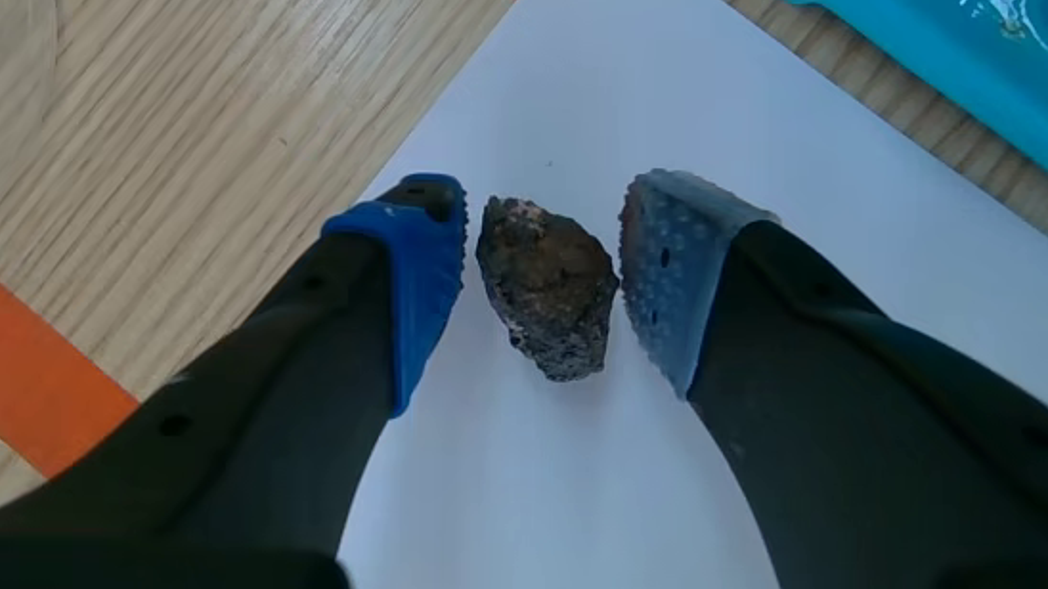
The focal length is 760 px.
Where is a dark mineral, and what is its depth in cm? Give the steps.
Pixel: (549, 276)
Opposite edges: (484, 280), (610, 303)
Size in the image = sqrt((610 - 484)^2 + (303 - 280)^2) = 128 px
Real size ≈ 2.2 cm
Depth = focal length * real size / size in the image = 760 * 2.2 / 128 = 13.1 cm
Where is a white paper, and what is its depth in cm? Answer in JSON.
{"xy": [532, 511], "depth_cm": 12.5}
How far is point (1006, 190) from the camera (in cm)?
12.8
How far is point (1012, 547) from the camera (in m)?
0.06
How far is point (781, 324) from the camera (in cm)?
9.2
